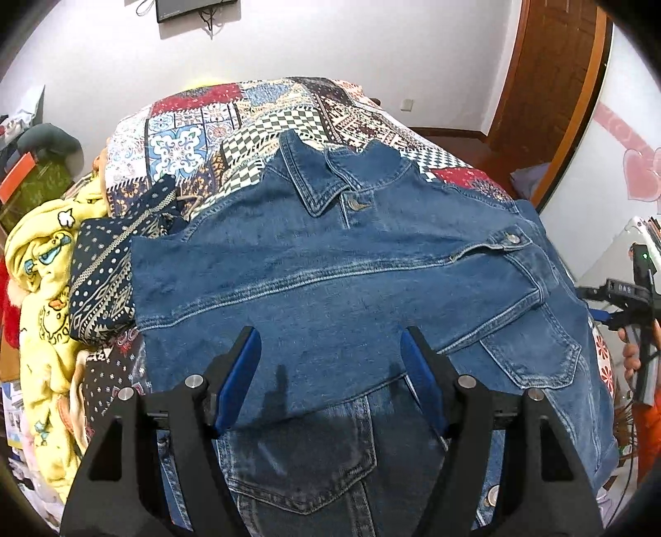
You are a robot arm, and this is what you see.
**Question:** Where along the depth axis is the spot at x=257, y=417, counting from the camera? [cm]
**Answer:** 15.0 centimetres

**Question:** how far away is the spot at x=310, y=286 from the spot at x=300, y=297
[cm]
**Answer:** 1.3 centimetres

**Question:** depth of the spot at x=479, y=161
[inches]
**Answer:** 60.2 inches

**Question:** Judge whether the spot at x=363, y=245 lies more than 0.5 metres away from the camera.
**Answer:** No

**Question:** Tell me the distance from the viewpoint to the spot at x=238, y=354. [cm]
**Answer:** 9.1 centimetres

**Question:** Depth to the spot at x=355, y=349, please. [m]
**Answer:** 0.182 metres

